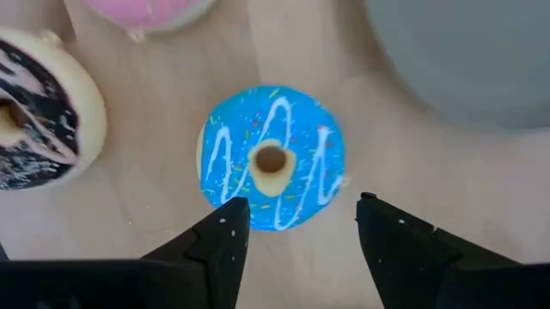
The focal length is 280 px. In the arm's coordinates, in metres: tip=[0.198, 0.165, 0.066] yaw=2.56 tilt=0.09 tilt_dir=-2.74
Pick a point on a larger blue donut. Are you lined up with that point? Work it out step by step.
Larger blue donut: pixel (271, 159)
Spot straight below the gripper: (289, 164)
Offset right in the picture ≈ -0.011 m
Offset up in the picture ≈ 0.000 m
Picture right, in the arm's axes = (cos(yaw), sin(yaw)) = (cos(2.56), sin(2.56)) = (-0.836, 0.549)
Picture up, in the arm's axes = (-sin(yaw), cos(yaw)) = (-0.549, -0.836)
Move = offset right × picture right + offset up × picture up = -0.011 × (-0.836, 0.549) + 0.000 × (-0.549, -0.836) = (0.009, -0.006) m
Target = tip + move = (0.198, 0.165) + (0.009, -0.006) = (0.207, 0.159) m
Distance to move = √(0.009² + (-0.006)²) = 0.011 m
Lined up (within 0.02 m)? 0.011 < 0.02, so yes
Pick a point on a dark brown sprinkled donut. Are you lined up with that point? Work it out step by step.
Dark brown sprinkled donut: pixel (31, 112)
Spot straight below the gripper: (289, 164)
Offset right in the picture ≈ -0.134 m
Offset up in the picture ≈ 0.029 m
Picture right, in the arm's axes = (cos(yaw), sin(yaw)) = (cos(2.56), sin(2.56)) = (-0.836, 0.549)
Picture up, in the arm's axes = (-sin(yaw), cos(yaw)) = (-0.549, -0.836)
Move = offset right × picture right + offset up × picture up = -0.134 × (-0.836, 0.549) + 0.029 × (-0.549, -0.836) = (0.096, -0.098) m
Target = tip + move = (0.198, 0.165) + (0.096, -0.098) = (0.294, 0.067) m
Distance to move = √(0.096² + (-0.098)²) = 0.137 m
Lined up (within 0.02 m)? 0.137 ≥ 0.02, so no
